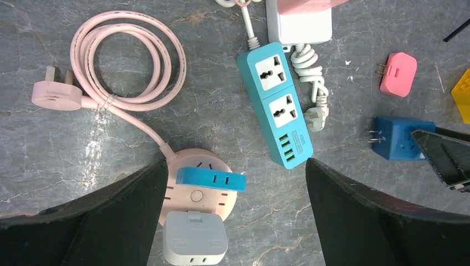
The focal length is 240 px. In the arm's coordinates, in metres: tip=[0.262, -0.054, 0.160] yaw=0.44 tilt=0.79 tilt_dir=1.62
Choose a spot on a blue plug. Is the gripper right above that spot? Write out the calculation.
Blue plug: pixel (196, 177)
Spot straight below the gripper: (191, 130)
Offset right in the image ≈ -0.011 m, ignoring height (the point only appears right of the landing spot because of the viewpoint)
Offset up in the image ≈ -0.031 m
Image right, in the arm's axes = (cos(yaw), sin(yaw)) = (cos(0.44), sin(0.44)) = (0.905, 0.426)
Image up, in the arm's axes = (-sin(yaw), cos(yaw)) = (-0.426, 0.905)
Move = offset right × image right + offset up × image up = -0.011 × (0.905, 0.426) + (-0.031) × (-0.426, 0.905) = (0.003, -0.033) m
Target = tip + move = (0.262, -0.054) + (0.003, -0.033) = (0.265, -0.087) m
Distance to move = √(0.003² + (-0.033)²) = 0.033 m
Lined up (within 0.02 m)? 0.033 ≥ 0.02, so no
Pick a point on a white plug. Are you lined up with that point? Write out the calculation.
White plug: pixel (194, 236)
Spot straight below the gripper: (191, 130)
Offset right in the image ≈ -0.012 m
Offset up in the image ≈ -0.100 m
Image right, in the arm's axes = (cos(yaw), sin(yaw)) = (cos(0.44), sin(0.44)) = (0.905, 0.426)
Image up, in the arm's axes = (-sin(yaw), cos(yaw)) = (-0.426, 0.905)
Move = offset right × image right + offset up × image up = -0.012 × (0.905, 0.426) + (-0.100) × (-0.426, 0.905) = (0.032, -0.096) m
Target = tip + move = (0.262, -0.054) + (0.032, -0.096) = (0.294, -0.150) m
Distance to move = √(0.032² + (-0.096)²) = 0.101 m
Lined up (within 0.02 m)? 0.101 ≥ 0.02, so no
